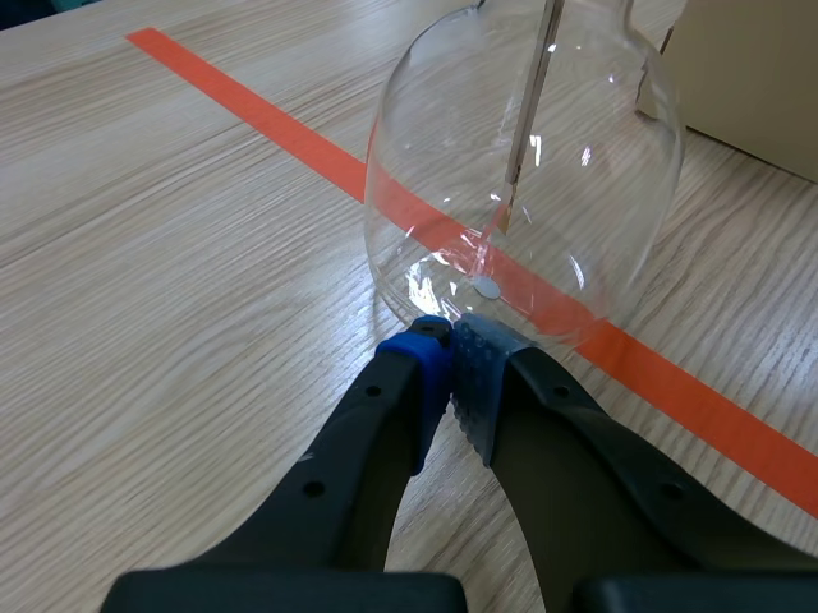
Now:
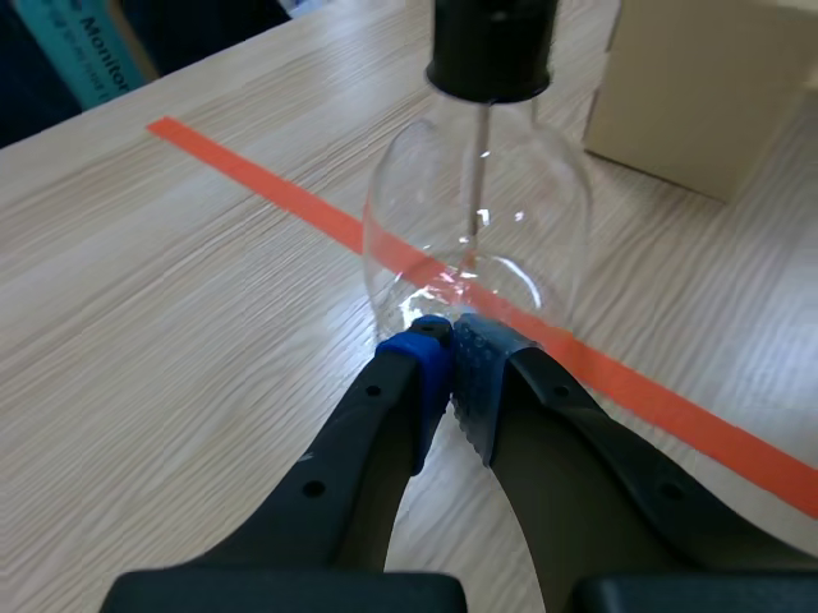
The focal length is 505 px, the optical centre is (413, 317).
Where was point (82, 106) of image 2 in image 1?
[56, 8]
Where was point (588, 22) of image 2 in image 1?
out of view
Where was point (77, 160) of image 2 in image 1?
[37, 65]
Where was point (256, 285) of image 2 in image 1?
[231, 229]
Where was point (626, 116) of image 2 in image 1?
[704, 66]
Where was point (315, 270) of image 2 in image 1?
[305, 217]
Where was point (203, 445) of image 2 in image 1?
[138, 423]
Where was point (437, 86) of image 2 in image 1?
out of view
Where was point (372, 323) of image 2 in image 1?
[369, 289]
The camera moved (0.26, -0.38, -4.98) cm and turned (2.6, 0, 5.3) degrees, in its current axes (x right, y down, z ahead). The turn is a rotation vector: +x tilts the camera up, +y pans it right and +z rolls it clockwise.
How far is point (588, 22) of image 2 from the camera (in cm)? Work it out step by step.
In image 1: out of view, so can't triangulate
Depth ≈ 45.5 cm
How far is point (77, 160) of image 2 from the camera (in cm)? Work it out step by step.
In image 1: (37, 65)
Lens distortion: small
Without the rotation = (37, 65) rotated by (-2.6, 0, -5.3) degrees = (24, 128)
Parallax in x = 24 - 77 = -53 px
Pixels from centre = 24 - 413 = -389 px
Depth = (focal length × move right - pixels from centre × move ahead) / parallax = (505 × 0.26 - (-389) × (-4.98)) / (-53) = (131.3 - 1937.22) / (-53) = -1805.92 / (-53) = 34.1 cm
